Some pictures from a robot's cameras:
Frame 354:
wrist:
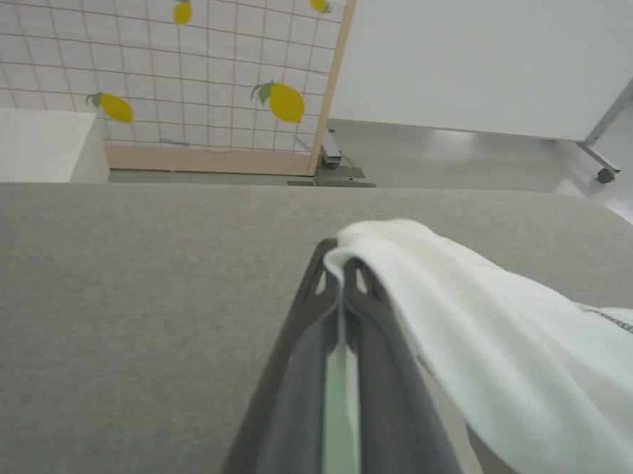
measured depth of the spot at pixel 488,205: 37.8 cm
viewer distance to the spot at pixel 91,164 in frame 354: 67.0 cm
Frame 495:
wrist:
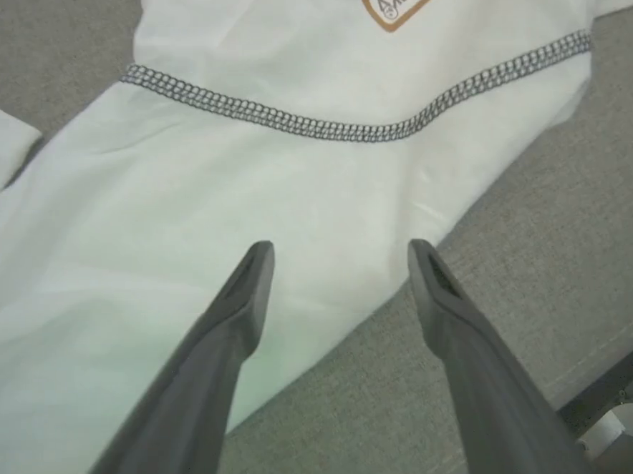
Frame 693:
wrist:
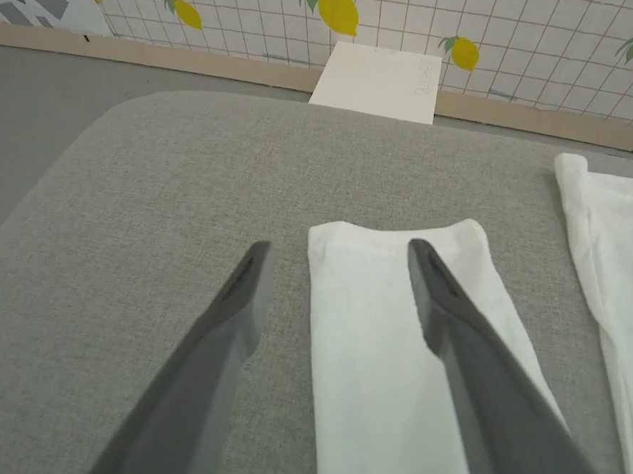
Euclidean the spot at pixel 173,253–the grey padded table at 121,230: 4.2 cm
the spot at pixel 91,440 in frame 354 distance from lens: 15.6 cm
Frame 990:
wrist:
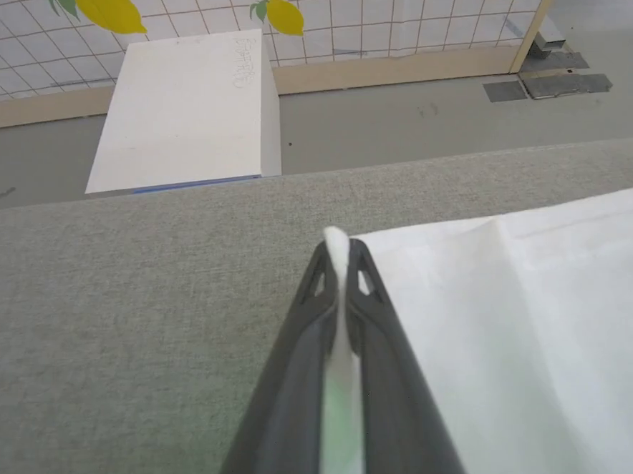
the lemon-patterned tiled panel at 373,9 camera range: 54.0 cm
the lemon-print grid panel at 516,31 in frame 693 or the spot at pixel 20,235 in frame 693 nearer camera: the spot at pixel 20,235 in frame 693
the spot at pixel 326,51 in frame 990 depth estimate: 60.3 cm
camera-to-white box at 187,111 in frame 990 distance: 49.4 cm
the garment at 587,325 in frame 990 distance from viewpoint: 14.1 cm
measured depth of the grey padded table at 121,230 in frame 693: 23.2 cm
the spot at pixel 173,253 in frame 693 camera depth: 22.0 cm
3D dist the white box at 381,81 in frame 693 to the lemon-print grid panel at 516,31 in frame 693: 25.9 cm
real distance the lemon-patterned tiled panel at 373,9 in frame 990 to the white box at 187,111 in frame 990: 33.0 cm
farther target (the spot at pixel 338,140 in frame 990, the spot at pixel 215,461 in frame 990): the spot at pixel 338,140 in frame 990
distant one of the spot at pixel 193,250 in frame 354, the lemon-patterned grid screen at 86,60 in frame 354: the lemon-patterned grid screen at 86,60 in frame 354
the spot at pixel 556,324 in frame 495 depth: 15.8 cm
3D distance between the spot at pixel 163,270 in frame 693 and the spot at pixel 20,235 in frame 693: 10.9 cm
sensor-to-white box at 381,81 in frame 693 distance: 65.7 cm
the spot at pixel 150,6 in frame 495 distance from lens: 15.2 cm
